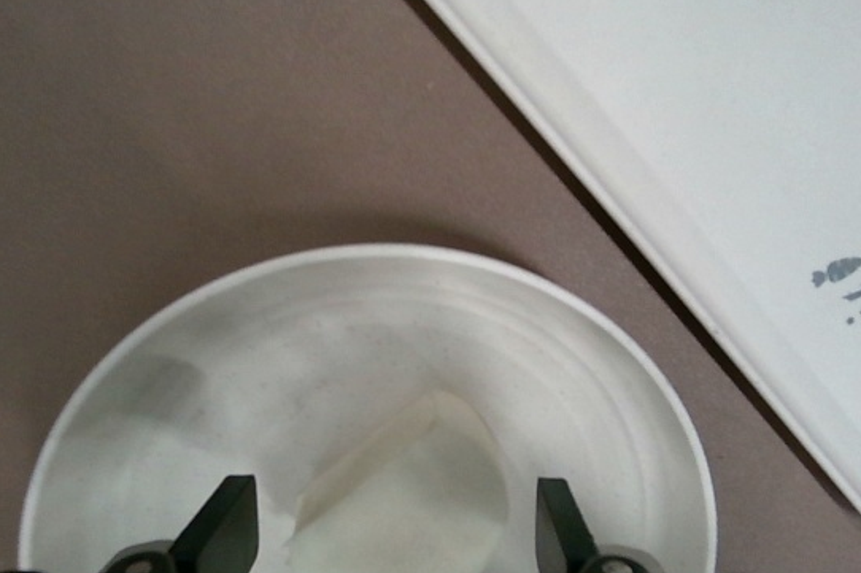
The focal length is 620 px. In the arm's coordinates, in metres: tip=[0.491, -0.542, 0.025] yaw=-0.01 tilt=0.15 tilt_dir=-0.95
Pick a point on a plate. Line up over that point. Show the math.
Plate: pixel (126, 364)
Going straight down, the gripper lands at: (392, 474)
Offset right in the picture ≈ -0.066 m
Offset up in the picture ≈ 0.046 m
Picture right, in the arm's axes = (cos(yaw), sin(yaw)) = (cos(-0.01), sin(-0.01)) = (1.000, -0.010)
Picture up, in the arm's axes = (-sin(yaw), cos(yaw)) = (0.010, 1.000)
Move = offset right × picture right + offset up × picture up = -0.066 × (1.000, -0.010) + 0.046 × (0.010, 1.000) = (-0.066, 0.047) m
Target = tip + move = (0.491, -0.542) + (-0.066, 0.047) = (0.425, -0.495) m
Length of the move = √((-0.066)² + 0.047²) = 0.081 m
Lined up before moving (within 0.02 m)? 0.081 ≥ 0.02, so no
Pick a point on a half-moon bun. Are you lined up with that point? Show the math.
Half-moon bun: pixel (397, 527)
Going straight down, the gripper lands at: (392, 474)
Offset right in the picture ≈ 0.001 m
Offset up in the picture ≈ -0.019 m
Picture right, in the arm's axes = (cos(yaw), sin(yaw)) = (cos(-0.01), sin(-0.01)) = (1.000, -0.010)
Picture up, in the arm's axes = (-sin(yaw), cos(yaw)) = (0.010, 1.000)
Move = offset right × picture right + offset up × picture up = 0.001 × (1.000, -0.010) + (-0.019) × (0.010, 1.000) = (0.001, -0.019) m
Target = tip + move = (0.491, -0.542) + (0.001, -0.019) = (0.492, -0.561) m
Length of the move = √(0.001² + (-0.019)²) = 0.019 m
Lined up (within 0.02 m)? 0.019 < 0.02, so yes
